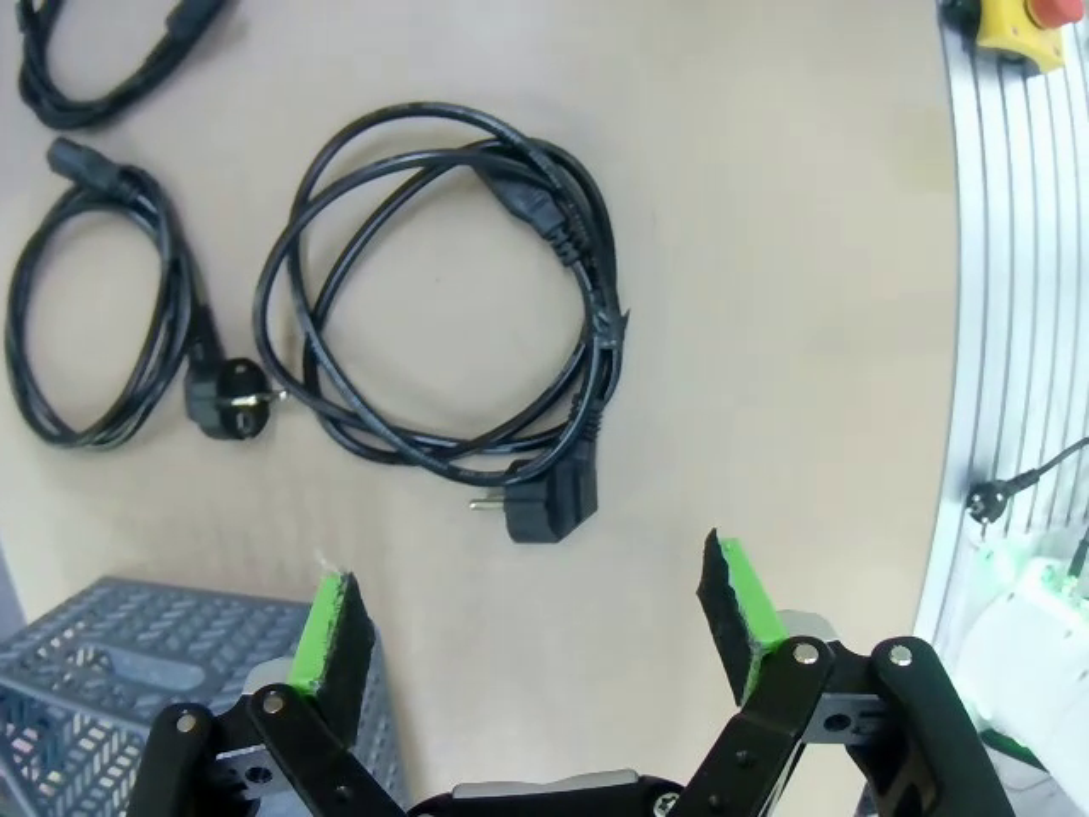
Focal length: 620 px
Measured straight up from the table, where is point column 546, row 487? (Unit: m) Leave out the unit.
0.030

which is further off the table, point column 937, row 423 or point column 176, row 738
point column 176, row 738

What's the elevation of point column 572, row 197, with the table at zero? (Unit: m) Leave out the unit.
0.019

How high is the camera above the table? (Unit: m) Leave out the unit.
0.270

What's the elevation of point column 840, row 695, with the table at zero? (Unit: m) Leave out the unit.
0.194

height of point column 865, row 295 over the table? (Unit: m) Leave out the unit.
0.000

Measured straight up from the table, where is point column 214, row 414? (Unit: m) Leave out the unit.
0.031

